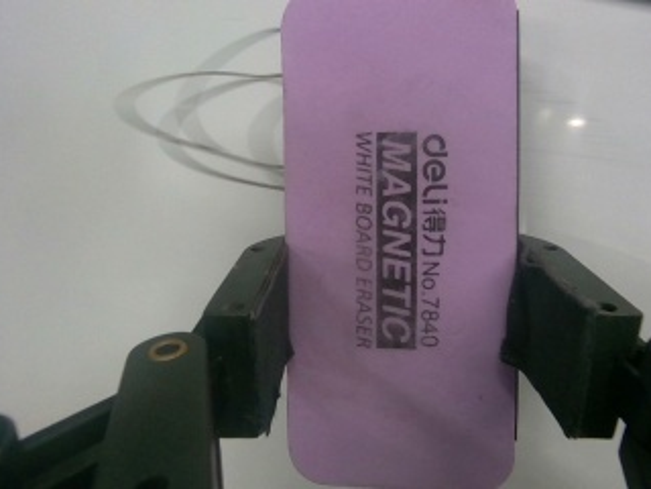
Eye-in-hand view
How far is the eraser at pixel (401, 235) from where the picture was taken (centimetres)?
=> 9.1
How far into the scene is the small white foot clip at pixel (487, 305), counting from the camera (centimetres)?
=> can't see any small white foot clip
